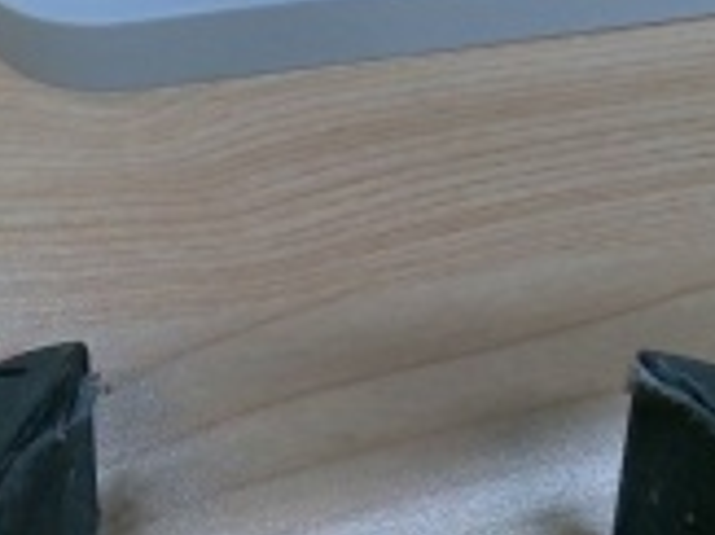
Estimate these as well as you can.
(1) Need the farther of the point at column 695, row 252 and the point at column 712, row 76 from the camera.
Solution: the point at column 712, row 76
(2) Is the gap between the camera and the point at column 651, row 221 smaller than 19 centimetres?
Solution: yep
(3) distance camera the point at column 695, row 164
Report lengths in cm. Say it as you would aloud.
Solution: fifteen centimetres
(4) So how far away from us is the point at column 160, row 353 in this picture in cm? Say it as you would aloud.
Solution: twelve centimetres
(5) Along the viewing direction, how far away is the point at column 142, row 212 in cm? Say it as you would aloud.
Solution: thirteen centimetres
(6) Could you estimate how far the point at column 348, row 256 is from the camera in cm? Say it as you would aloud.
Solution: thirteen centimetres
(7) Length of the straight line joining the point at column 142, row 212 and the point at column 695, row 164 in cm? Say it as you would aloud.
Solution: eight centimetres
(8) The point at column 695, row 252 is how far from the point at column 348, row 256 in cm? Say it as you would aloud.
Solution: five centimetres
